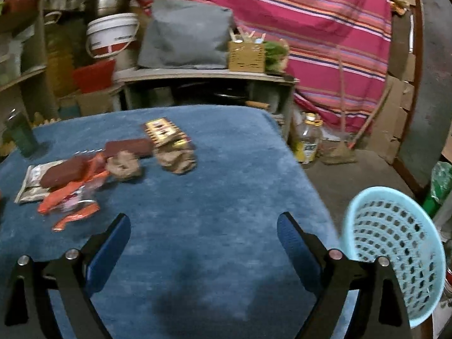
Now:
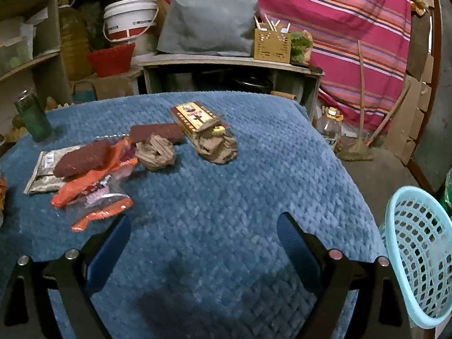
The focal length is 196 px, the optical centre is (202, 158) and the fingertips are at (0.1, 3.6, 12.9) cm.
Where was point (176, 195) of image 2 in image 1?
[139, 202]
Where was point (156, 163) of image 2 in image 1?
[122, 175]
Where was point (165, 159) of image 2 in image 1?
[130, 171]
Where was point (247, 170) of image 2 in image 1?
[203, 179]
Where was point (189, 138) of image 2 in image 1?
[155, 152]
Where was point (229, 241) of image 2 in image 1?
[179, 240]
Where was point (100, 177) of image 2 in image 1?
[77, 188]
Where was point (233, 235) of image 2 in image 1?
[183, 235]
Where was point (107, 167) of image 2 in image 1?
[83, 179]
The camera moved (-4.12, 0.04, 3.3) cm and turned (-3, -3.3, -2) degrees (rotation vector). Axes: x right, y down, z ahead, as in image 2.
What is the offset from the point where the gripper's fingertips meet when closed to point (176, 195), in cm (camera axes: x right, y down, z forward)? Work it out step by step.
In image 1: (139, 202)
Lens distortion: too large to triangulate
Depth ≈ 21.6 cm
Right of the camera ≈ -3.0 cm
Down from the camera ≈ 4.2 cm
From the fingertips = (right, down, depth) − fingertips = (-3.0, 4.2, 21.6) − (0.1, 3.6, 12.9) = (-3.1, 0.6, 8.7) cm
Between the fingers? no
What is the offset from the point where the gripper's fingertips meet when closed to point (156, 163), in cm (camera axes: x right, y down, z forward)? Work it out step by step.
In image 1: (122, 175)
Lens distortion: too large to triangulate
Depth ≈ 23.1 cm
Right of the camera ≈ -5.6 cm
Down from the camera ≈ 0.5 cm
From the fingertips = (right, down, depth) − fingertips = (-5.6, 0.5, 23.1) − (0.1, 3.6, 12.9) = (-5.7, -3.1, 10.2) cm
Between the fingers? no
